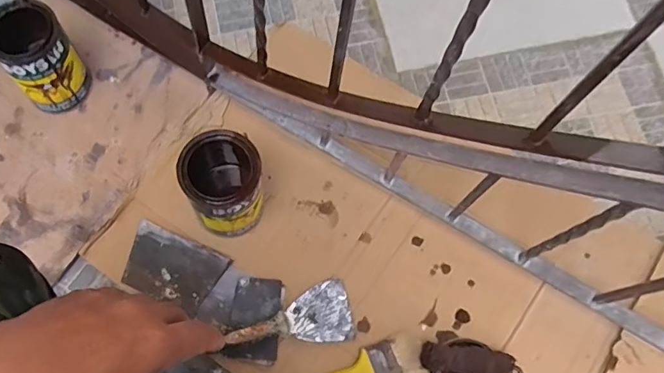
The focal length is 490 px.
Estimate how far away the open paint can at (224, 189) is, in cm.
66.5
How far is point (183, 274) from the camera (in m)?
0.696
